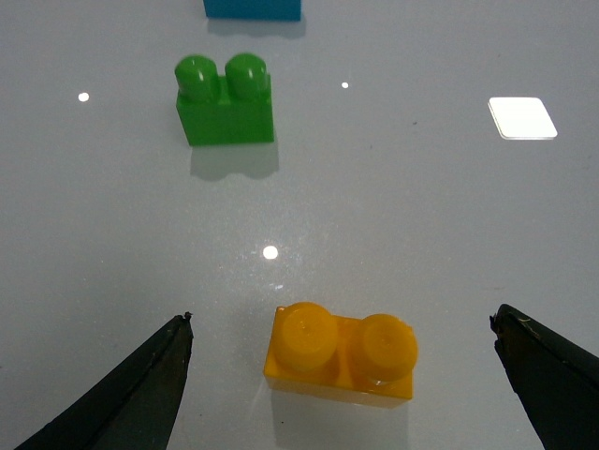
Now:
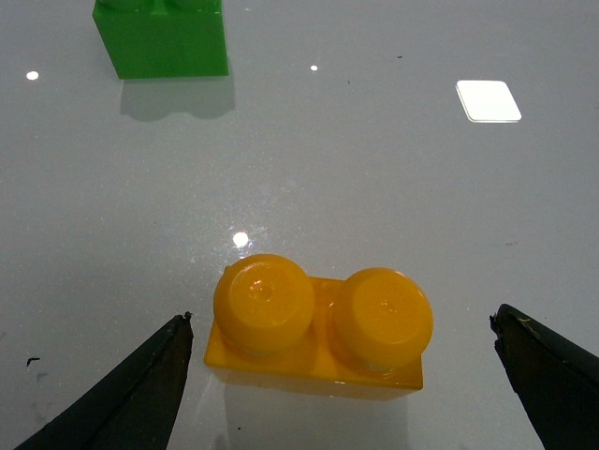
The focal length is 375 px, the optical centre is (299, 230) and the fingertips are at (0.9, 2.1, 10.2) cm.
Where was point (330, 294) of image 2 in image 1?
[350, 329]
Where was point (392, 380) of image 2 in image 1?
[391, 391]
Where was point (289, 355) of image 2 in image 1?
[320, 371]
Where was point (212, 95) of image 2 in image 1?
[261, 158]
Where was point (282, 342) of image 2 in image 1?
[316, 363]
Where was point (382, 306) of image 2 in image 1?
[382, 341]
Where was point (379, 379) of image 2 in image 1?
[381, 390]
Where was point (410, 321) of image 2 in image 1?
[401, 351]
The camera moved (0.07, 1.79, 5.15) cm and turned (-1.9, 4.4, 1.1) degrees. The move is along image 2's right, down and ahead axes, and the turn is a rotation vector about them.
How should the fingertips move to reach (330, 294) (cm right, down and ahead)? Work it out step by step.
Same point in image 1: (350, 329)
Lens distortion: small
With the camera's turn undone = (350, 329) rotated by (1.9, -4.4, -1.1) degrees = (322, 314)
Parallax in y = 314 - 294 = 20 px
Pixels from centre = 314 - 230 = 84 px
Depth = (focal length * move down - pixels from centre * move ahead) / parallax = (375 * 1.79 - 84 * 5.15) / 20 = (671.25 - 432.6) / 20 = 238.65 / 20 = 11.9 cm
Right of the camera = (x - centre x) * depth / focal length = (330 - 299) * 11.9 / 375 = 1.0 cm
Down from the camera = (y - centre y) * depth / focal length = (294 - 230) * 11.9 / 375 = 2.0 cm
From the fingertips = (right, down, depth) - fingertips = (1.0, 2.0, 11.9) - (0.9, 2.1, 10.2) = (0.1, -0.1, 1.7) cm
Between the fingers? no
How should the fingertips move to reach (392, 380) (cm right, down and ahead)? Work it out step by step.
Same point in image 1: (391, 391)
Lens distortion: small
With the camera's turn undone = (391, 391) rotated by (1.9, -4.4, -1.1) degrees = (363, 373)
Parallax in x = 363 - 392 = -29 px
Pixels from centre = 363 - 299 = 64 px
Depth = (focal length * move right - pixels from centre * move ahead) / parallax = (375 * 0.07 - 64 * 5.15) / (-29) = (26.25 - 329.6) / (-29) = -303.35 / (-29) = 10.5 cm
Right of the camera = (x - centre x) * depth / focal length = (392 - 299) * 10.5 / 375 = 2.6 cm
Down from the camera = (y - centre y) * depth / focal length = (380 - 230) * 10.5 / 375 = 4.2 cm
From the fingertips = (right, down, depth) - fingertips = (2.6, 4.2, 10.5) - (0.9, 2.1, 10.2) = (1.7, 2.1, 0.3) cm
Between the fingers? no
